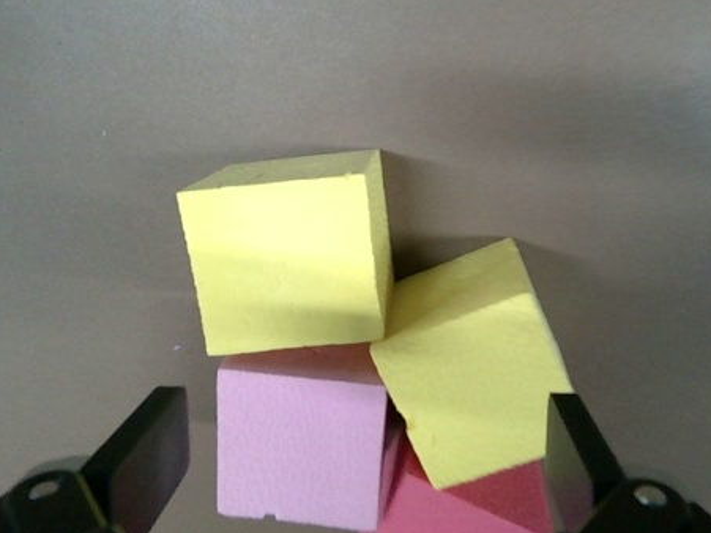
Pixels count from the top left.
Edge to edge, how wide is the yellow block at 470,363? About 5.8 cm.
